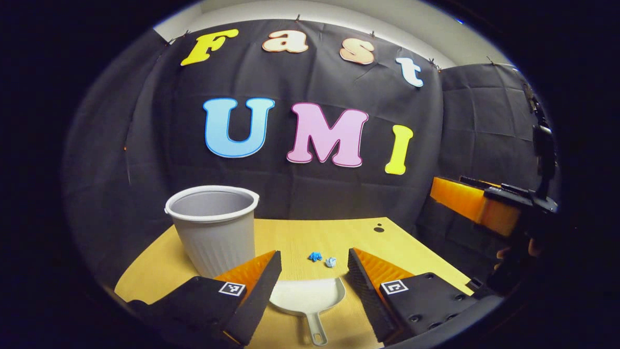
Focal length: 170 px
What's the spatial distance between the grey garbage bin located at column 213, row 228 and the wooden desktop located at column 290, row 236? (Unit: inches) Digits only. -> 15
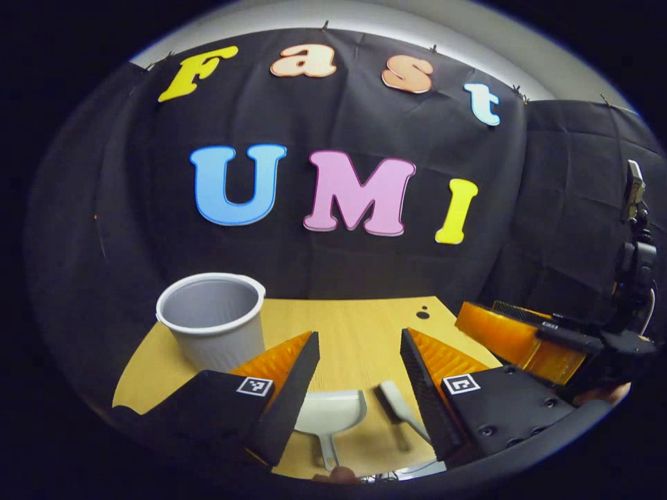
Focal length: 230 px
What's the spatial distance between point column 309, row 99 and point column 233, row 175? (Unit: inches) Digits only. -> 9
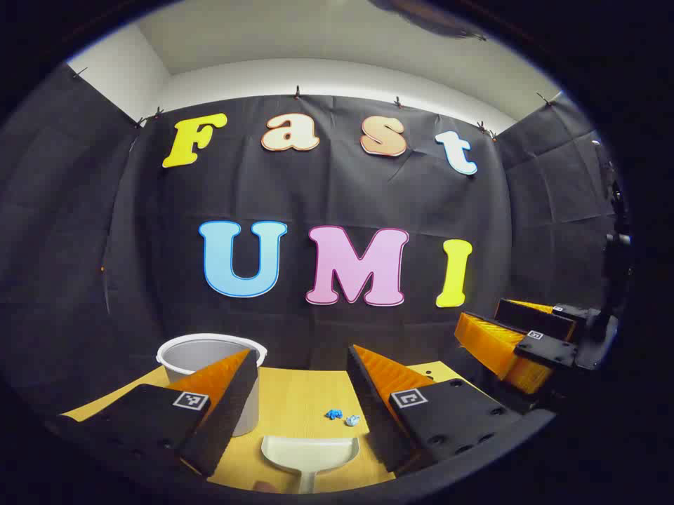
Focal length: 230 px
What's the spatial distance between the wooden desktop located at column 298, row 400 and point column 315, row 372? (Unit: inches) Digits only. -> 7
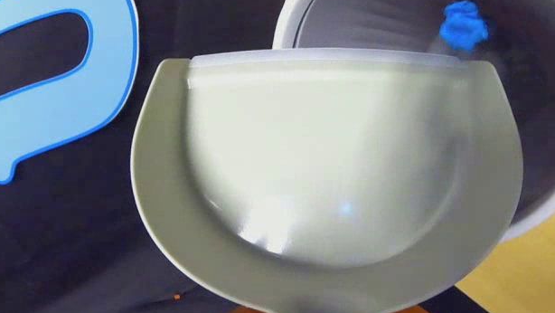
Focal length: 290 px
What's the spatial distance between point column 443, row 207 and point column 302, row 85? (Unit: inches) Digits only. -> 4
